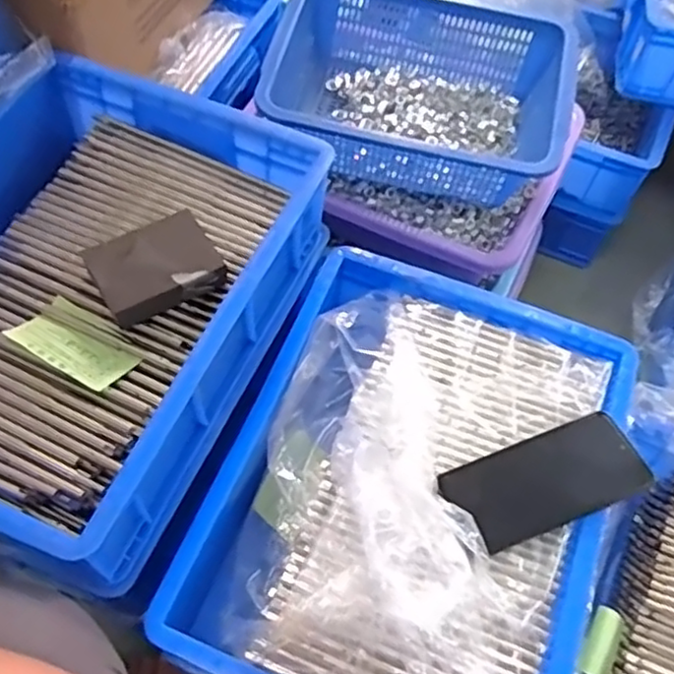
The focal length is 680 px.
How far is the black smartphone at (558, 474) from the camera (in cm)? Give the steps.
Edges: (468, 513), (632, 445)
True size across the view ≈ 14.6 cm
Size in pixels = √((632 − 468)² + (513 − 445)²) = 178 px
Distance = focal length × true size ÷ size in pixels = 680 × 14.6 ÷ 178 = 55.8 cm
